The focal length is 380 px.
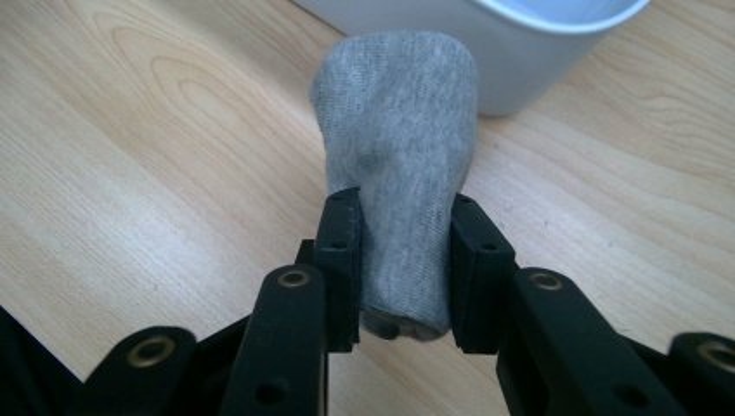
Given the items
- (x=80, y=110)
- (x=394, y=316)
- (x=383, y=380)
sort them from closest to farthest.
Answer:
1. (x=394, y=316)
2. (x=383, y=380)
3. (x=80, y=110)

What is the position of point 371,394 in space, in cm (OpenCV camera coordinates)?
(0.2, 8.5, 17.2)

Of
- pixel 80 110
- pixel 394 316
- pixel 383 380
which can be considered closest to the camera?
pixel 394 316

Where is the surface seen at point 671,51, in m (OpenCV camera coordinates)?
(0.166, -0.085, 0.203)

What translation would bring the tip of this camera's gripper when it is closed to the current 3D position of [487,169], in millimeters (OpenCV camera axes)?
(52, -26, 78)

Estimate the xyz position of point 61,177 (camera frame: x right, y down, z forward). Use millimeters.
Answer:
(-156, -15, 191)

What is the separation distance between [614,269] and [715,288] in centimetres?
4.8

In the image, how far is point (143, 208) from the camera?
0.19 meters

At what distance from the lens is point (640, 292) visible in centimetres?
17.9

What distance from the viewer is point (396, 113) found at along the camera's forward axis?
0.289 feet

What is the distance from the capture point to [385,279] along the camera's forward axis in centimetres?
7.9

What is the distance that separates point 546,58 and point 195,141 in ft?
0.54

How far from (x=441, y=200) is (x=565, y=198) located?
0.435ft

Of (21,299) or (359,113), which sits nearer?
(359,113)

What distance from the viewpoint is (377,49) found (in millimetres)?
92

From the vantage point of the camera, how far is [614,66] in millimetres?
201

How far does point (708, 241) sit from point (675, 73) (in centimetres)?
9.0

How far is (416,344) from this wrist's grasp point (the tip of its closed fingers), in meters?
0.09

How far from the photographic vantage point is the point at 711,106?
19.7cm

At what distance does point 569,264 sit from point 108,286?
22.4cm

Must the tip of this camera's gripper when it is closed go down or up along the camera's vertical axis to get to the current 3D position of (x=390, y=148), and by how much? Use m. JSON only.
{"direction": "up", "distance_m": 0.020}

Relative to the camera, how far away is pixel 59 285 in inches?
7.16

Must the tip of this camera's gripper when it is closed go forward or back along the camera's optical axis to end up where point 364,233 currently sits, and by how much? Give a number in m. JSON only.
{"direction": "back", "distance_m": 0.026}

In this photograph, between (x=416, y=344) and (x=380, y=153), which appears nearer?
(x=380, y=153)

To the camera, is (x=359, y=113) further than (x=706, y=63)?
No

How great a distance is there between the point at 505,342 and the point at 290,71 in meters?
0.17

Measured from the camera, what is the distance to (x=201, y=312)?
0.587ft
